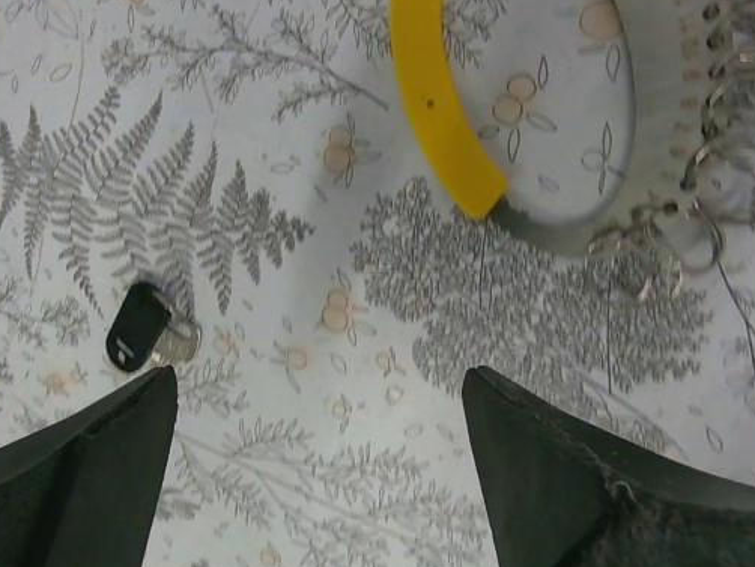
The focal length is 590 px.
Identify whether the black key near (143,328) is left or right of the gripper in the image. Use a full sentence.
Relative to the gripper, the black key near (143,328) is on the left.
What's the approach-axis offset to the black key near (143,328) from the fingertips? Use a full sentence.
The forward offset of the black key near (143,328) from the gripper's fingertips along the tool axis is 7.2 cm.
